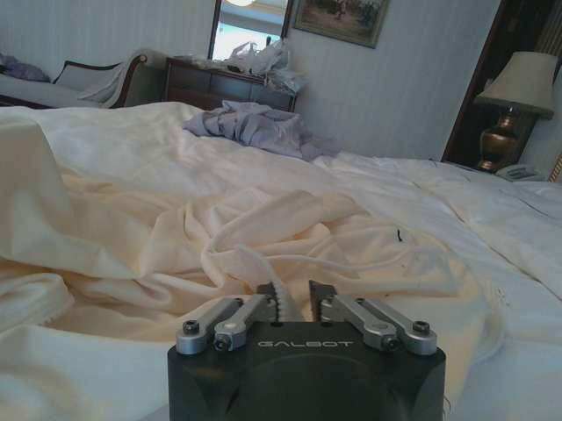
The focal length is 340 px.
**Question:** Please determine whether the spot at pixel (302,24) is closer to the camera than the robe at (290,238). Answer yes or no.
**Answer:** No

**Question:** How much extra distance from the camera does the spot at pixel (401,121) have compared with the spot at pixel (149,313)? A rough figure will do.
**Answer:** 3.1 m

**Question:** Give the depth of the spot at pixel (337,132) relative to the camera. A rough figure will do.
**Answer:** 3.5 m

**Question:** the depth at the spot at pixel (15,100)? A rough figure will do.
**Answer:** 2.9 m

